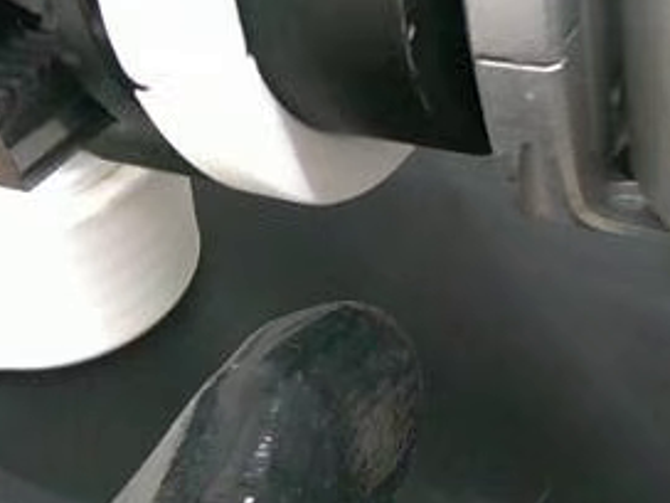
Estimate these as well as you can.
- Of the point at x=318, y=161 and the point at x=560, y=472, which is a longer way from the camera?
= point at x=560, y=472
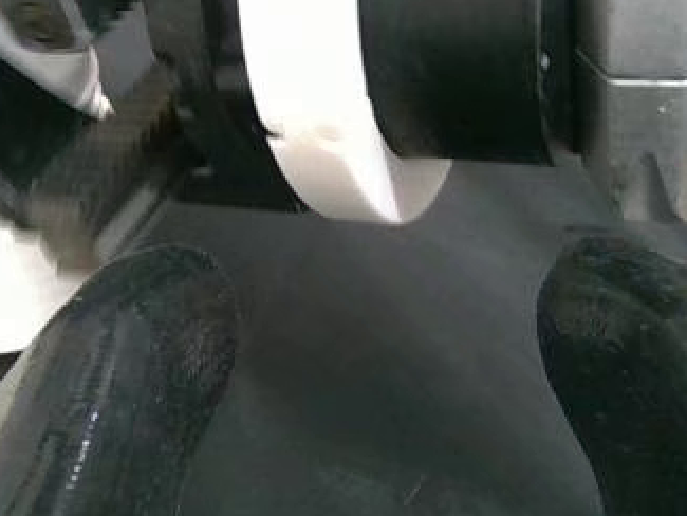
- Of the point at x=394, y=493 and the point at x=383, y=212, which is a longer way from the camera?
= point at x=394, y=493
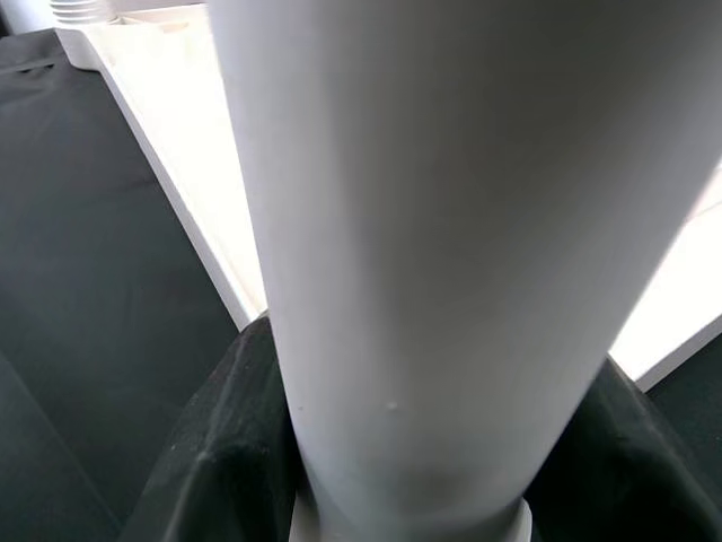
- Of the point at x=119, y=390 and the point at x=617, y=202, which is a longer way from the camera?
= point at x=119, y=390
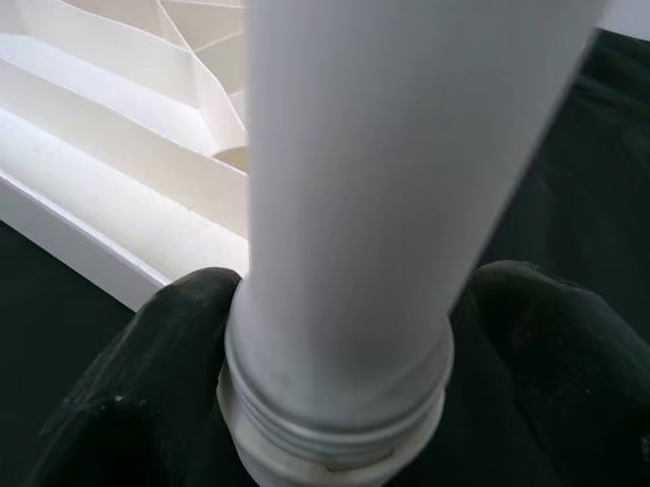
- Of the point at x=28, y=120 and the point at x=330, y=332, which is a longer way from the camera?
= point at x=28, y=120
